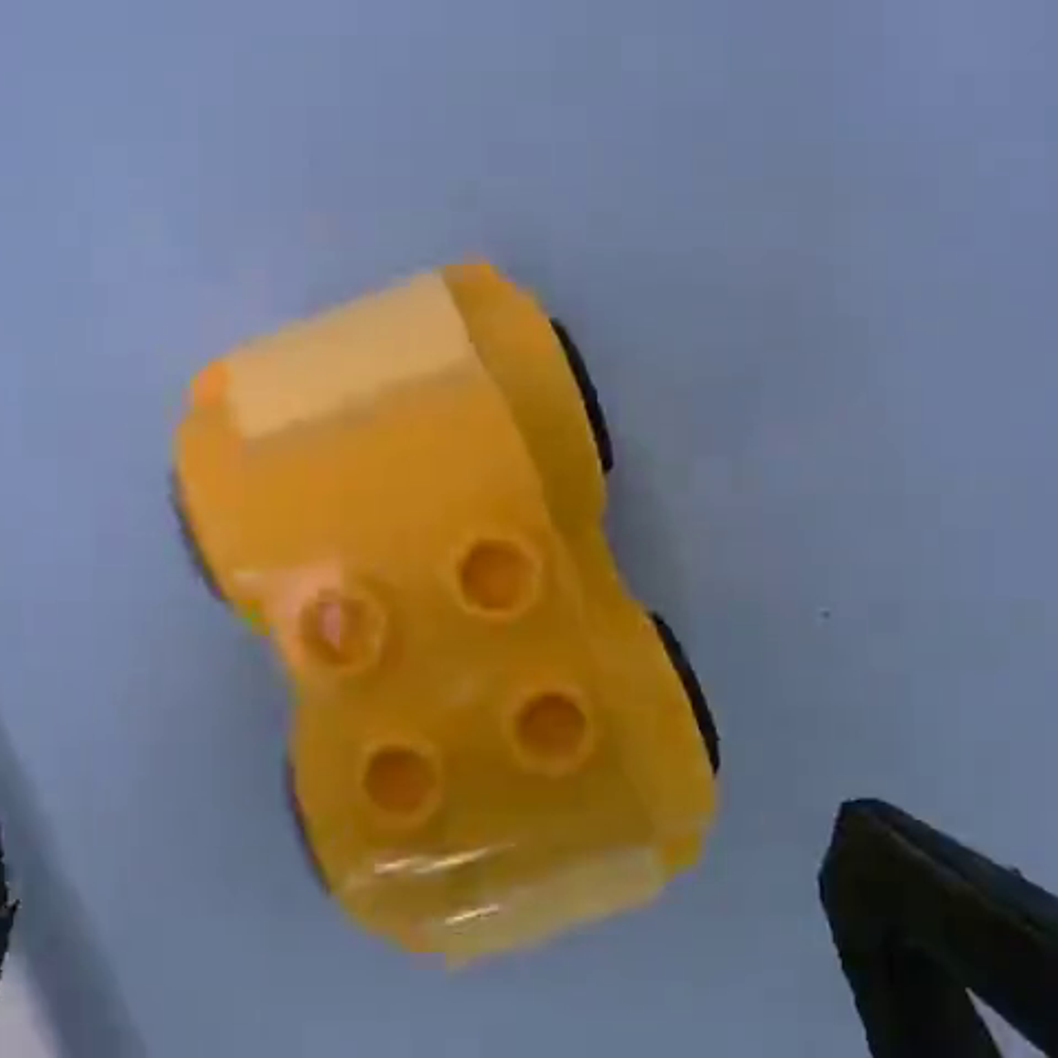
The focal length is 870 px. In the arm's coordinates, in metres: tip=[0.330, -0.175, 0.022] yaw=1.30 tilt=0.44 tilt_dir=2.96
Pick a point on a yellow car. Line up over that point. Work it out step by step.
Yellow car: pixel (433, 620)
Spot straight below the gripper: (421, 834)
Error right in the picture ≈ 0.002 m
Error up in the picture ≈ 0.026 m
Picture right, in the arm's axes = (cos(yaw), sin(yaw)) = (cos(1.30), sin(1.30)) = (0.267, 0.964)
Picture up, in the arm's axes = (-sin(yaw), cos(yaw)) = (-0.964, 0.267)
Move = error right × picture right + error up × picture up = 0.002 × (0.267, 0.964) + 0.026 × (-0.964, 0.267) = (-0.025, 0.009) m
Target = tip + move = (0.330, -0.175) + (-0.025, 0.009) = (0.305, -0.166) m
Length of the move = √((-0.025)² + 0.009²) = 0.027 m
Lined up already (within 0.02 m)? 0.027 ≥ 0.02, so no
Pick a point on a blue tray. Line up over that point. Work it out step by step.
Blue tray: pixel (895, 441)
Spot straight below the gripper: (421, 834)
Error right in the picture ≈ 0.079 m
Error up in the picture ≈ 0.050 m
Picture right, in the arm's axes = (cos(yaw), sin(yaw)) = (cos(1.30), sin(1.30)) = (0.267, 0.964)
Picture up, in the arm's axes = (-sin(yaw), cos(yaw)) = (-0.964, 0.267)
Move = error right × picture right + error up × picture up = 0.079 × (0.267, 0.964) + 0.050 × (-0.964, 0.267) = (-0.027, 0.090) m
Target = tip + move = (0.330, -0.175) + (-0.027, 0.090) = (0.303, -0.085) m
Length of the move = √((-0.027)² + 0.090²) = 0.094 m
Lined up already (within 0.02 m)? 0.094 ≥ 0.02, so no
